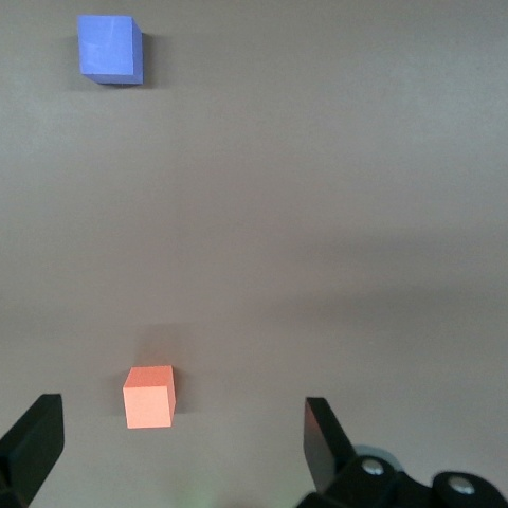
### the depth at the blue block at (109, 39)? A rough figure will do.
45 cm

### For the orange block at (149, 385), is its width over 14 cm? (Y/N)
N

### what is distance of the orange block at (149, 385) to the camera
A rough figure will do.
55 cm

